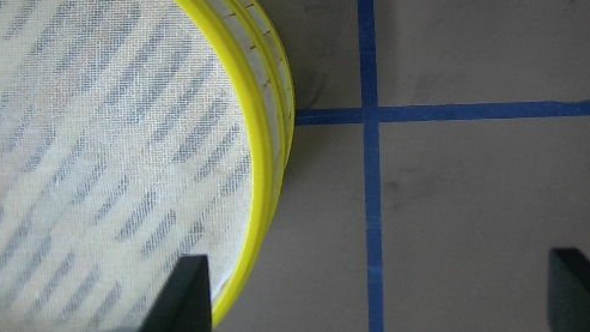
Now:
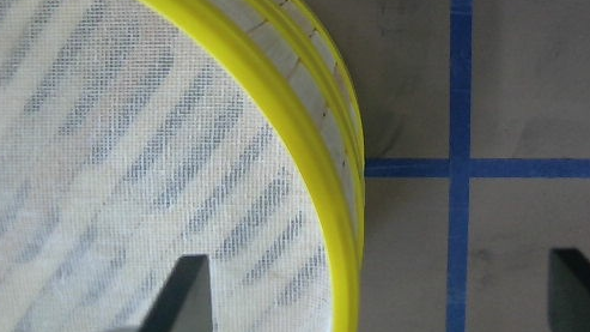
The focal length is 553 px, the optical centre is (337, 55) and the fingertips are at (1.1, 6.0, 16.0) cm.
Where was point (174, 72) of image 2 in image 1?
[141, 20]
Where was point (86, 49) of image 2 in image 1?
[78, 5]
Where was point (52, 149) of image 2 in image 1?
[51, 80]
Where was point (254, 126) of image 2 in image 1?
[200, 58]
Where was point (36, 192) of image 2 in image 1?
[38, 114]
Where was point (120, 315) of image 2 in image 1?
[101, 210]
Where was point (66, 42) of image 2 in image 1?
[63, 0]
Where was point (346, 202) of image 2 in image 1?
[266, 113]
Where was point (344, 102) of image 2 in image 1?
[272, 54]
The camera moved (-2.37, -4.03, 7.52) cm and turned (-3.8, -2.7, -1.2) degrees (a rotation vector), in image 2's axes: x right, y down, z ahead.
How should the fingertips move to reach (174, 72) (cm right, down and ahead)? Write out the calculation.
Match in image 1: (141, 20)
Lens distortion: small
Without the rotation = (141, 20) rotated by (3.8, 2.7, 1.2) degrees = (170, -20)
Shift in y = -20 − 72 = -92 px
Pixels from centre = -20 − 55 = -75 px
Depth = (focal length × move down − pixels from centre × move ahead) ÷ shift = (553 × (-4.03) − (-75) × 7.52) ÷ (-92) = (-2228.59 − (-564)) ÷ (-92) = -1664.59 ÷ (-92) = 18.1 cm
Right of the camera = (x − centre x) × depth ÷ focal length = (174 − 337) × 18.1 ÷ 553 = -5.3 cm
Down from the camera = (y − centre y) × depth ÷ focal length = (72 − 55) × 18.1 ÷ 553 = 0.6 cm
Offset = (right, down, depth) − fingertips = (-5.3, 0.6, 18.1) − (1.1, 6.0, 16.0) = (-6.4, -5.4, 2.1) cm
Is that point where the fingertips would close? no
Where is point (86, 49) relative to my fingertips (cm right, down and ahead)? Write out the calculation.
Match in image 1: (78, 5)
Lens distortion: small
Without the rotation = (78, 5) rotated by (3.8, 2.7, 1.2) degrees = (109, -36)
Shift in y = -36 − 49 = -85 px
Pixels from centre = -36 − 55 = -91 px
Depth = (focal length × move down − pixels from centre × move ahead) ÷ shift = (553 × (-4.03) − (-91) × 7.52) ÷ (-85) = (-2228.59 − (-684.32)) ÷ (-85) = -1544.27 ÷ (-85) = 18.2 cm
Right of the camera = (x − centre x) × depth ÷ focal length = (86 − 337) × 18.2 ÷ 553 = -8.3 cm
Down from the camera = (y − centre y) × depth ÷ focal length = (49 − 55) × 18.2 ÷ 553 = -0.2 cm
Offset = (right, down, depth) − fingertips = (-8.3, -0.2, 18.2) − (1.1, 6.0, 16.0) = (-9.4, -6.2, 2.2) cm
Is that point where the fingertips would close? no
